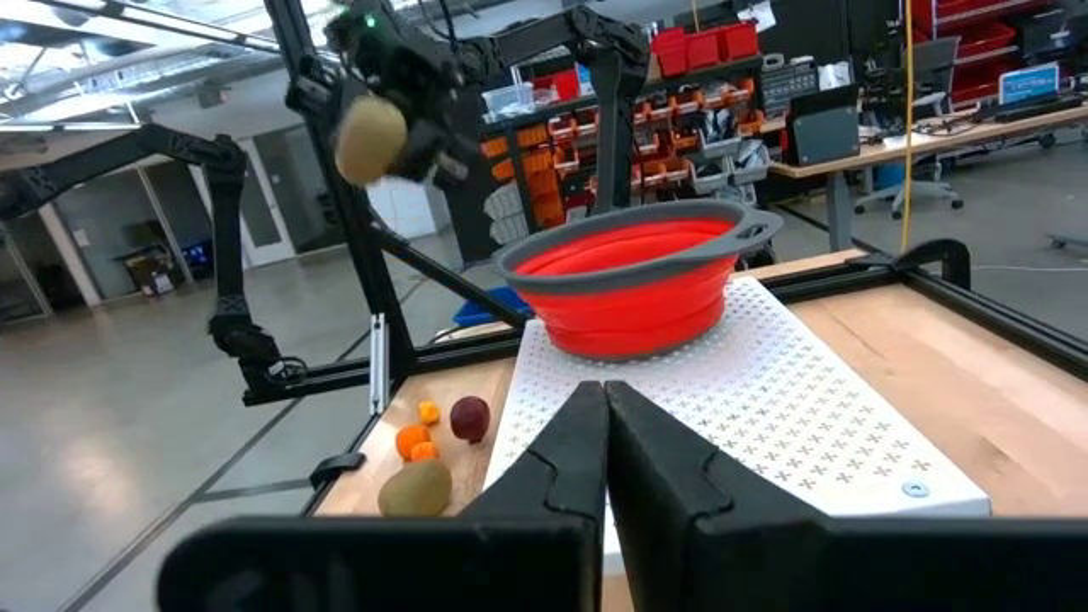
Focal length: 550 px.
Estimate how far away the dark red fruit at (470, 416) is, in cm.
59.8
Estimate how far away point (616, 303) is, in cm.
35.7
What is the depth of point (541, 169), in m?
2.92
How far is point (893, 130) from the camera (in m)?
2.53
